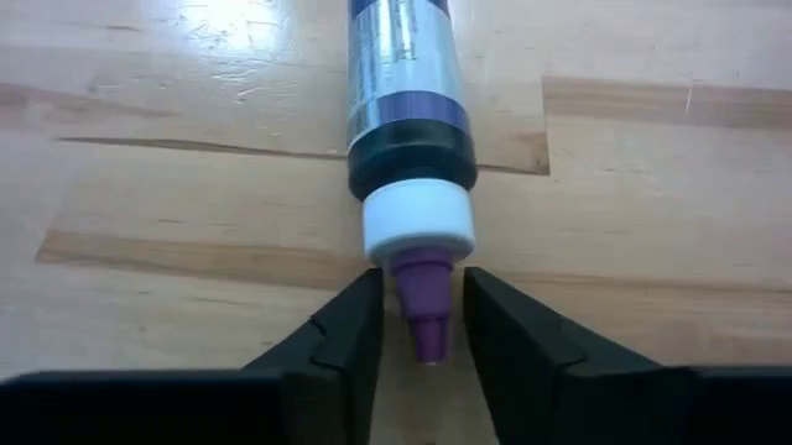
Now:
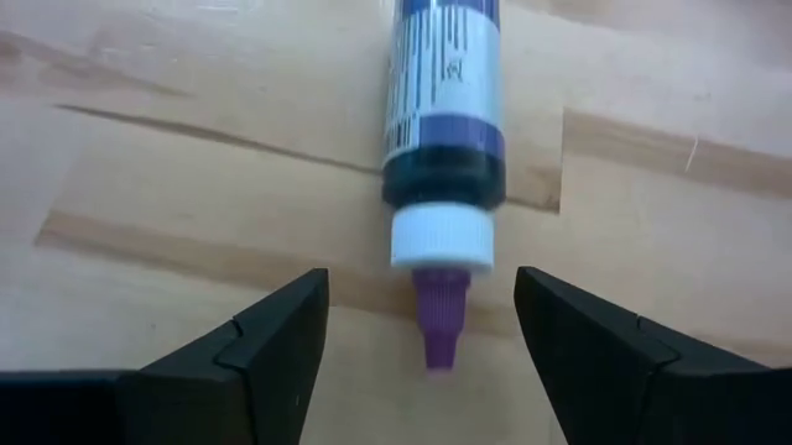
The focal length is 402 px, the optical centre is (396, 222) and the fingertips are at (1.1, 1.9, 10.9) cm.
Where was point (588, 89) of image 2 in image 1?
[566, 54]
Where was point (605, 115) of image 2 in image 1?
[587, 76]
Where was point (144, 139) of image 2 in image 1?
[135, 157]
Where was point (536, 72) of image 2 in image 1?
[509, 50]
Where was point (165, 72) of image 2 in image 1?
[154, 98]
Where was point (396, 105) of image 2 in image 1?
[355, 93]
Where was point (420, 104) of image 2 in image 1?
[375, 88]
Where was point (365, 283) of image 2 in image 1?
[351, 266]
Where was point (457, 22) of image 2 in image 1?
[404, 9]
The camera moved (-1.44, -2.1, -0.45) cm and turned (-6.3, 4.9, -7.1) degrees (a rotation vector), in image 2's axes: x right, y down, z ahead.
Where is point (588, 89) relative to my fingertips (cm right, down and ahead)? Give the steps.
Match in image 1: (566, 54)
Lens distortion: small
With the camera's turn undone = (566, 54) rotated by (6.3, -4.9, 7.1) degrees = (556, 28)
Parallax in y = 28 − 89 = -61 px
Pixels from centre = 28 − 222 = -194 px
Depth = (focal length × move down − pixels from centre × move ahead) / parallax = (402 × (-2.1) − (-194) × (-0.45)) / (-61) = (-844.2 − 87.3) / (-61) = -931.5 / (-61) = 15.3 cm
Right of the camera = (x − centre x) × depth / focal length = (588 − 396) × 15.3 / 402 = 7.3 cm
Down from the camera = (y − centre y) × depth / focal length = (89 − 222) × 15.3 / 402 = -5.1 cm
Offset = (right, down, depth) − fingertips = (7.3, -5.1, 15.3) − (1.1, 1.9, 10.9) = (6.2, -7.0, 4.4) cm
If I closed now, would that point be between the fingertips? no
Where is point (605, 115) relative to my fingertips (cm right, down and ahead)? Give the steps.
Match in image 1: (587, 76)
Lens distortion: small
With the camera's turn undone = (587, 76) rotated by (6.3, -4.9, 7.1) degrees = (573, 54)
Parallax in y = 54 − 115 = -61 px
Pixels from centre = 54 − 222 = -168 px
Depth = (focal length × move down − pixels from centre × move ahead) / parallax = (402 × (-2.1) − (-168) × (-0.45)) / (-61) = (-844.2 − 75.6) / (-61) = -919.8 / (-61) = 15.1 cm
Right of the camera = (x − centre x) × depth / focal length = (605 − 396) × 15.1 / 402 = 7.9 cm
Down from the camera = (y − centre y) × depth / focal length = (115 − 222) × 15.1 / 402 = -4.0 cm
Offset = (right, down, depth) − fingertips = (7.9, -4.0, 15.1) − (1.1, 1.9, 10.9) = (6.8, -5.9, 4.2) cm
If I closed now, would that point be between the fingertips? no
